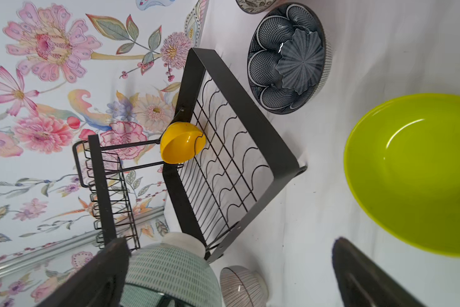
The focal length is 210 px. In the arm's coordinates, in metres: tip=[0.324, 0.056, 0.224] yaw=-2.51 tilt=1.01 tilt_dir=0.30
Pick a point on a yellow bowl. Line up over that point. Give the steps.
Yellow bowl: at (182, 131)
Spot straight below the gripper: (393, 163)
Offset right in the image ≈ -0.357 m
Offset up in the image ≈ -0.019 m, after correcting for the viewing angle (in raw pixels, the point is above the landing spot)
Image right, in the arm's axes = (cos(yaw), sin(yaw)) = (cos(-2.51), sin(-2.51)) = (-0.807, -0.590)
Image up, in the arm's axes = (-sin(yaw), cos(yaw)) = (0.590, -0.807)
Move = offset right · image right + offset up · image up = -0.357 · (-0.807, -0.590) + (-0.019) · (0.590, -0.807) = (0.277, 0.226) m
Goal = tip + move = (0.324, 0.056) + (0.277, 0.226) = (0.601, 0.282) m
Distance to move = √(0.277² + 0.226²) = 0.357 m
Lined up already (within 0.02 m)? 0.357 ≥ 0.02, so no
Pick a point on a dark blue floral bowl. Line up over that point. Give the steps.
Dark blue floral bowl: at (290, 48)
Spot straight below the gripper: (393, 163)
Offset right in the image ≈ -0.125 m
Offset up in the image ≈ 0.117 m
Image right, in the arm's axes = (cos(yaw), sin(yaw)) = (cos(-2.51), sin(-2.51)) = (-0.807, -0.590)
Image up, in the arm's axes = (-sin(yaw), cos(yaw)) = (0.590, -0.807)
Move = offset right · image right + offset up · image up = -0.125 · (-0.807, -0.590) + 0.117 · (0.590, -0.807) = (0.170, -0.021) m
Goal = tip + move = (0.324, 0.056) + (0.170, -0.021) = (0.494, 0.035) m
Distance to move = √(0.170² + (-0.021)²) = 0.171 m
Lined up already (within 0.02 m)? 0.171 ≥ 0.02, so no
